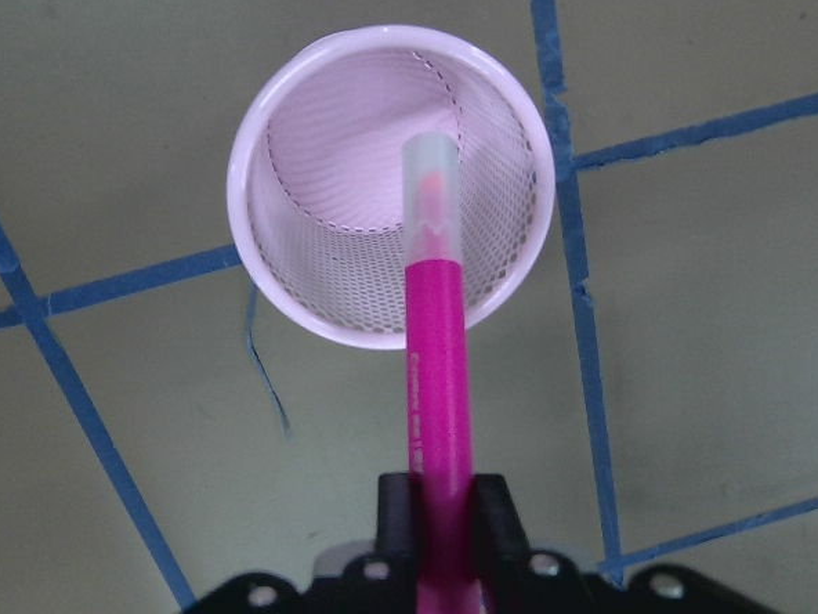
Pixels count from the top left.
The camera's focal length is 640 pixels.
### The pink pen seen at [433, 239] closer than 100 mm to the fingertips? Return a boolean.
true

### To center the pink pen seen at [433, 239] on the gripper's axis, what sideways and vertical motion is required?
left by 1 mm, then up by 67 mm

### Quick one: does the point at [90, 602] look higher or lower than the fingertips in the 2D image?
lower

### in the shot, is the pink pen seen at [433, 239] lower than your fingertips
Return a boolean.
false

